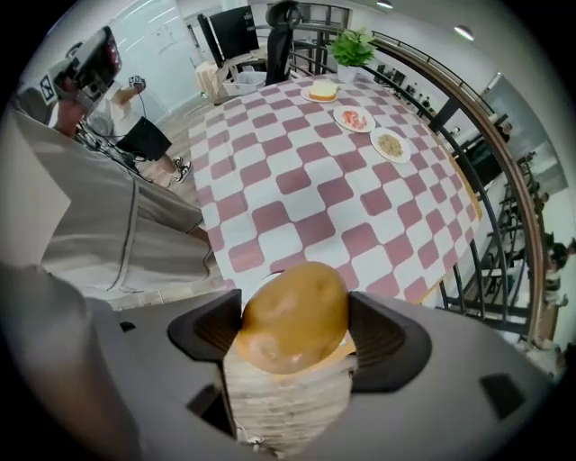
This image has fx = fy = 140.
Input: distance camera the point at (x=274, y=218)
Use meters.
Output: 0.331 m, roughly.
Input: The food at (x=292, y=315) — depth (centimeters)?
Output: Estimated at 6.5 cm.
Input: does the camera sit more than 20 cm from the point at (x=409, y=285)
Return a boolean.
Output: True
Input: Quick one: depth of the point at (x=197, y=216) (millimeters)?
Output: Roughly 543 mm.
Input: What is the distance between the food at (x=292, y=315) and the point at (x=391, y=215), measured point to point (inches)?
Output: Looks like 14.8 in.
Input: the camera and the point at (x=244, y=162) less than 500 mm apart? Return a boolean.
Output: True
